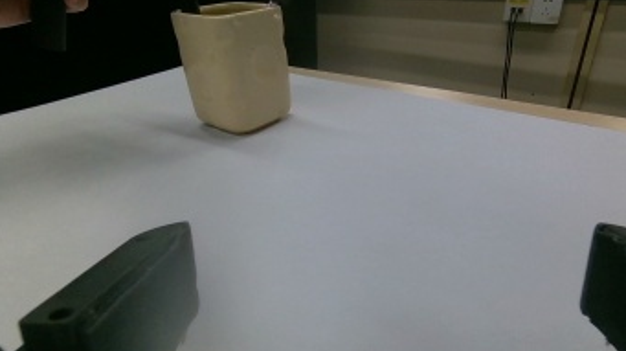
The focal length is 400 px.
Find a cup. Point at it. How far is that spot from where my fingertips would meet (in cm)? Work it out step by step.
Where the fingertips would meet: pixel (383, 232), depth ≈ 11.2 cm
Cup: pixel (230, 37), depth ≈ 34.2 cm
Forward = object depth - fingertip depth = 34.2 - 11.2 = 23.0 cm
Right of the fingertips ≈ -11.3 cm
Down from the fingertips ≈ -15.4 cm
Total distance = √(forward² + right² + down²) = √(23.0² + (-11.3)² + (-15.4)²) = 29.9 cm
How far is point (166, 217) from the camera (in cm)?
27.8
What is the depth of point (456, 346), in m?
0.18
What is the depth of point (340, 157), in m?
0.34
